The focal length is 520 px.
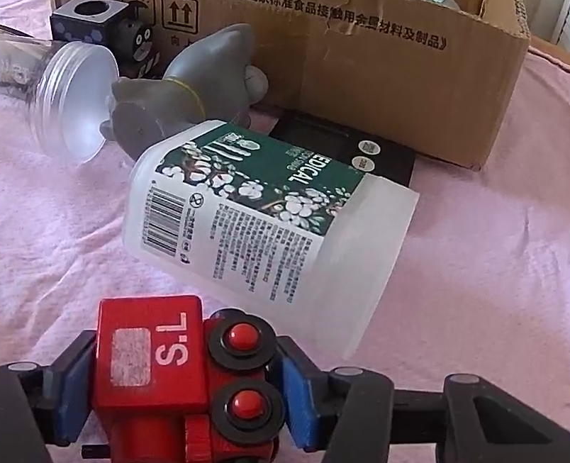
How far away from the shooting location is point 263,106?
0.268 meters

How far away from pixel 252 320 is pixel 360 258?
0.114 feet

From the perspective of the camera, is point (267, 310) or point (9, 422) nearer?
point (9, 422)

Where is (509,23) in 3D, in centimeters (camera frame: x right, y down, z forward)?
(12.2, -10.6, 24.4)

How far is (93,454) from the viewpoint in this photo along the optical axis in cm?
12.2

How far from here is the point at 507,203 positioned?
245 mm

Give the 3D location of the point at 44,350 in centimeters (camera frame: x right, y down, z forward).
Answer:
(-7.6, 3.9, 15.4)

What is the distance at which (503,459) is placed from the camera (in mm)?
65

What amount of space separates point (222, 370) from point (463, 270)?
12.6cm

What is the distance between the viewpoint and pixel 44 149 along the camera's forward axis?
0.203 m

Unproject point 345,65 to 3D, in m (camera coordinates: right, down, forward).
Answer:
(0.029, -0.075, 0.233)

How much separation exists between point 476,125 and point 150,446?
0.194 meters

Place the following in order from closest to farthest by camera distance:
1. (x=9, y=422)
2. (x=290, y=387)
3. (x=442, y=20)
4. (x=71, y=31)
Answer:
(x=9, y=422) < (x=290, y=387) < (x=442, y=20) < (x=71, y=31)

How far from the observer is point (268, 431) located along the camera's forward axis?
111 millimetres

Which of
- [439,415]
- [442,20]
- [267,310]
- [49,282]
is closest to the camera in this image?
[439,415]

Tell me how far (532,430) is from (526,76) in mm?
355

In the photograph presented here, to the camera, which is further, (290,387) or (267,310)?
(267,310)

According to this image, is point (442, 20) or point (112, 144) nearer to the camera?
point (442, 20)

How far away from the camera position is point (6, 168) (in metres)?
0.211

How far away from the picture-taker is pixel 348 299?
143mm

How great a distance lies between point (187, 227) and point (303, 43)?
124 millimetres

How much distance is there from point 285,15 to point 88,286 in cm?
14.6

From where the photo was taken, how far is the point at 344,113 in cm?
25.0
